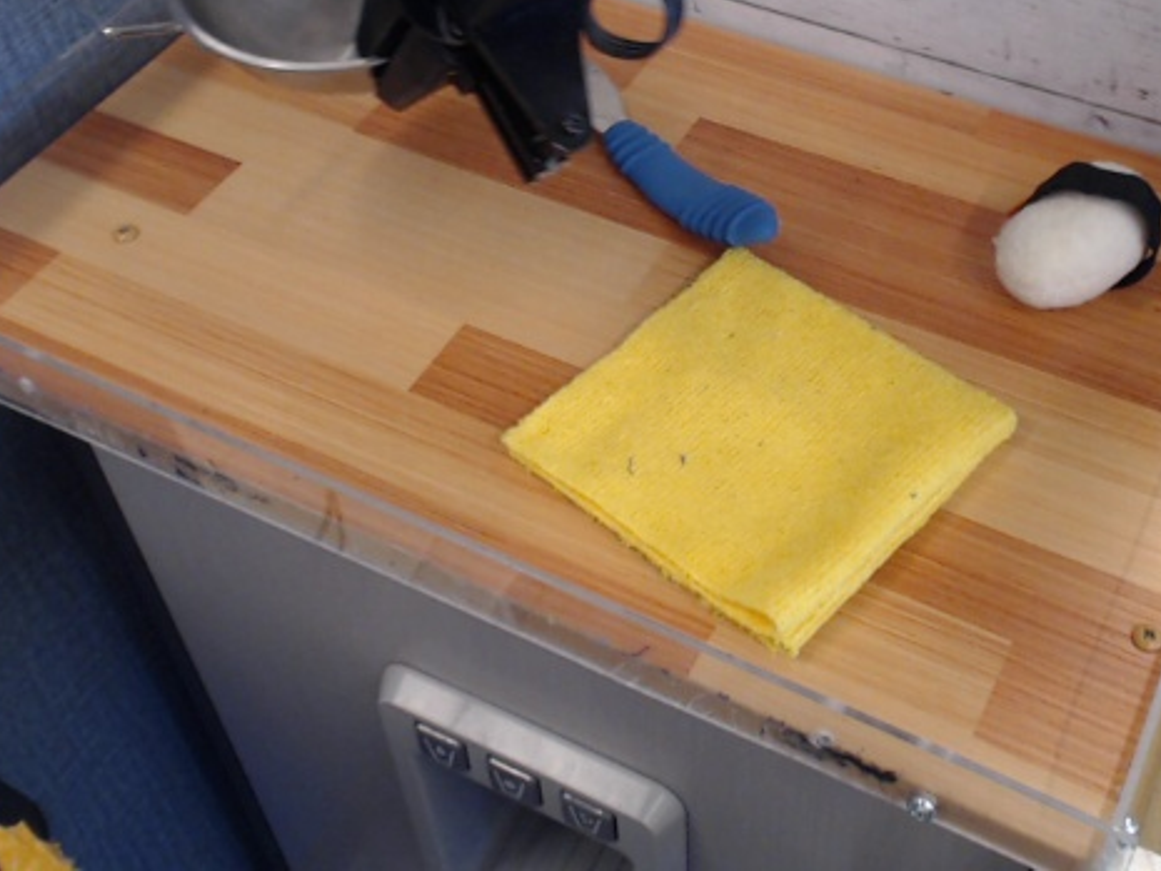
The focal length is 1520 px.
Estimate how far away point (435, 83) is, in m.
0.393
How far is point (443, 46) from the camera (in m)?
0.384
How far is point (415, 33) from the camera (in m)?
0.433
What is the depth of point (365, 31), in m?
0.414
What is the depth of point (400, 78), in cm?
40.9
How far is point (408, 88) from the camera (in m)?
0.408
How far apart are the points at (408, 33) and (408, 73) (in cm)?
2.9
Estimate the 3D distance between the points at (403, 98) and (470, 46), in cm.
3.8
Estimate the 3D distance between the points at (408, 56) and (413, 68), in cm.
0.3
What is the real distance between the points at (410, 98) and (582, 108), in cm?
5.8
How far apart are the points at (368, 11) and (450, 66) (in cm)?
3.8
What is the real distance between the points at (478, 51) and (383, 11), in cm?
3.2
